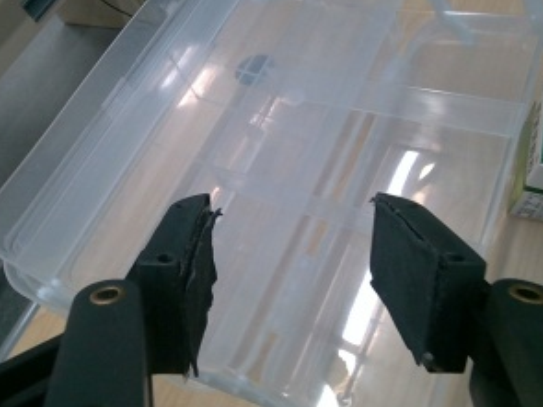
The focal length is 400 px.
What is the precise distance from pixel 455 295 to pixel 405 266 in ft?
0.05

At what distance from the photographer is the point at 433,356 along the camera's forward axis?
0.258ft

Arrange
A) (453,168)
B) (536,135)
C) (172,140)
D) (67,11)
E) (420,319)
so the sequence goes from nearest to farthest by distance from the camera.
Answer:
(420,319) → (536,135) → (453,168) → (172,140) → (67,11)

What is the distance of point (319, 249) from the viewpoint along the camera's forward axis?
35.7cm

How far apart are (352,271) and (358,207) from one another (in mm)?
61

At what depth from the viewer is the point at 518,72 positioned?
38.9cm

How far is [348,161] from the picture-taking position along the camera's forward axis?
0.39m

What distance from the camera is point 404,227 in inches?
3.47

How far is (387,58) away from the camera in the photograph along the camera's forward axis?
1.435ft

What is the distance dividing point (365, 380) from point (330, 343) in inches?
1.42

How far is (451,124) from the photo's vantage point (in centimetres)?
38.1

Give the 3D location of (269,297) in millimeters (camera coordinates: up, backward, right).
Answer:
(-81, -348, -2)

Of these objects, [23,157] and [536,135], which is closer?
[536,135]

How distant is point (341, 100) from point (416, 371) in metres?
0.27

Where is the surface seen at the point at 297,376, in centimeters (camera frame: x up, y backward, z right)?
(-13.5, -31.3, 2.0)

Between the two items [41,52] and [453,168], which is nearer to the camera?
[453,168]

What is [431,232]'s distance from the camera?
0.08 meters

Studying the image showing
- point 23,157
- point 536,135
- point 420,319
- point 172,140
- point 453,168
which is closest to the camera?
point 420,319

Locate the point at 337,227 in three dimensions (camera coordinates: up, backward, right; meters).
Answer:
(-0.021, -0.362, 0.059)

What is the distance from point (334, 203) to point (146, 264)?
1.027ft

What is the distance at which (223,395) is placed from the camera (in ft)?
1.05

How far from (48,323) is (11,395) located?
388 millimetres

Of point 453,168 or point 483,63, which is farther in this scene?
point 483,63
